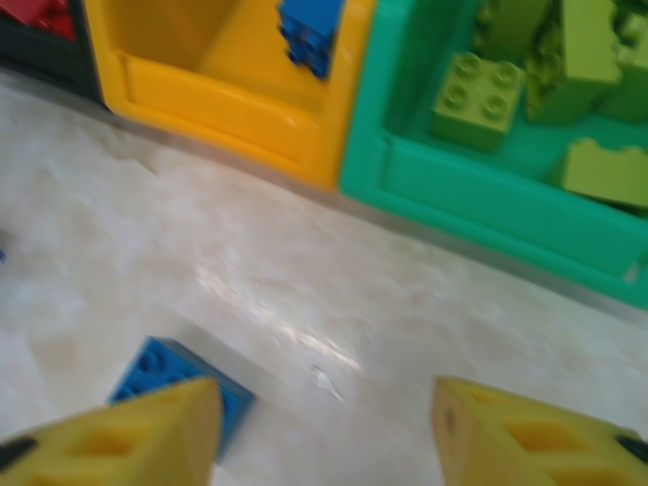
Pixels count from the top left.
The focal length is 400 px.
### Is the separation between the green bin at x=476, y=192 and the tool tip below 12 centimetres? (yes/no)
yes

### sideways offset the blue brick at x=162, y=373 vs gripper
left 6.5 centimetres

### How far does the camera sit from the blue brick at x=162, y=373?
approx. 15.9 centimetres

